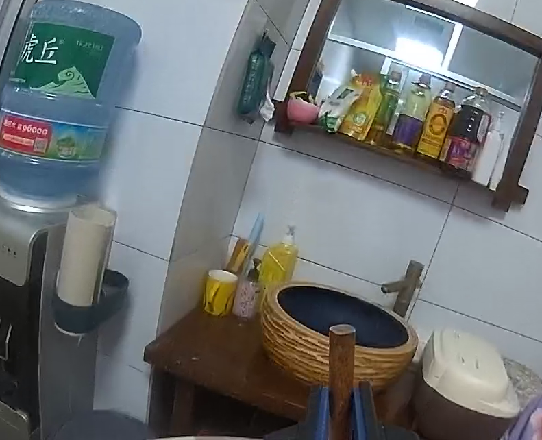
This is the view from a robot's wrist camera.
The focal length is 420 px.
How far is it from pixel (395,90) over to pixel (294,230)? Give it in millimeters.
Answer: 498 mm.
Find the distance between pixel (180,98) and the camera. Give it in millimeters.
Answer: 865 mm.
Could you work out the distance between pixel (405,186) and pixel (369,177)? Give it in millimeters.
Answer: 105 mm.
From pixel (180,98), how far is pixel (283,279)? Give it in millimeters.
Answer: 590 mm.
